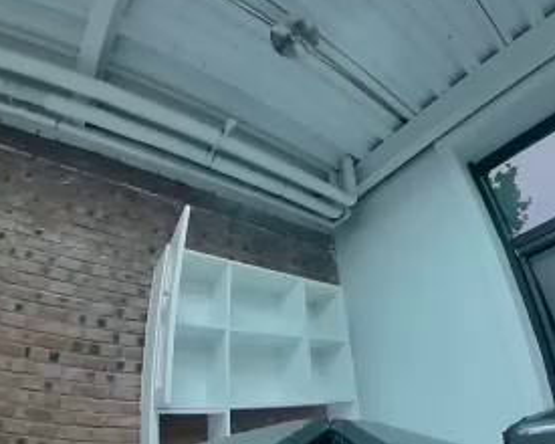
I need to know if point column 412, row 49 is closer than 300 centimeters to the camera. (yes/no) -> Yes.
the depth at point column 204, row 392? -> Approximately 127 centimeters.
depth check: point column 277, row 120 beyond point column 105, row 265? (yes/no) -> Yes.
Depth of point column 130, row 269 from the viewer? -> Approximately 149 centimeters.
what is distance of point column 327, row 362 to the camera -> Approximately 161 centimeters.
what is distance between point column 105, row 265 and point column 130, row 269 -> Approximately 12 centimeters.
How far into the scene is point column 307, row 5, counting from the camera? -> Approximately 143 centimeters.
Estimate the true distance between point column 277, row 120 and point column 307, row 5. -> Approximately 76 centimeters.
